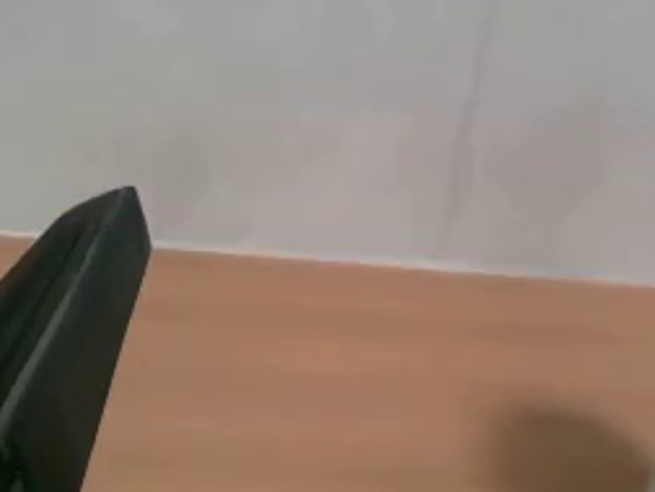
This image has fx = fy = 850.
From where this photo was taken, how far away is pixel (x=544, y=255)?
101.2 centimetres
Pixel (x=45, y=107) from pixel (x=596, y=66), distance?
57.6 centimetres
Estimate, in the real 3D scene, the distance from pixel (x=255, y=384) to pixel (x=374, y=172).
30.0 centimetres
what is the distance from camera to pixel (x=45, y=107) minus the distance to pixel (x=255, y=384)
11.6 centimetres
Pixel (x=596, y=66) is how far from the camera?
88.2 centimetres
Estimate how far pixel (x=223, y=293) lies from pixel (x=544, y=255) in the physical scene.
40.2 centimetres
how far away is pixel (x=374, y=172) from the camera in this shot
93.3 centimetres
Find the distance between pixel (x=58, y=76) and the camera.
84.6 centimetres
